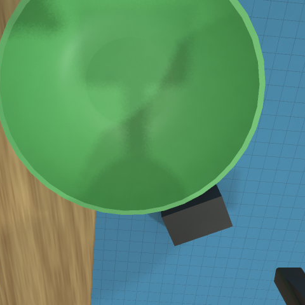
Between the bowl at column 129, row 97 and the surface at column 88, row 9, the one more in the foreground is the surface at column 88, row 9.
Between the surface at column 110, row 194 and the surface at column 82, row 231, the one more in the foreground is the surface at column 110, row 194.
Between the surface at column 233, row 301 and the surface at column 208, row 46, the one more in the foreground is the surface at column 208, row 46.
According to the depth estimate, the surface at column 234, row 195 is 10.6 in from the camera.
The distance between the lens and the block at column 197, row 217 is 10.0 in.
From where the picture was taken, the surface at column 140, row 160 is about 9.4 in away.
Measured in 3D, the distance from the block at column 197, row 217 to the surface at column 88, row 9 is 6.0 in.
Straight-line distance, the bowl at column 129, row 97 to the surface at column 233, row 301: 7.8 in.
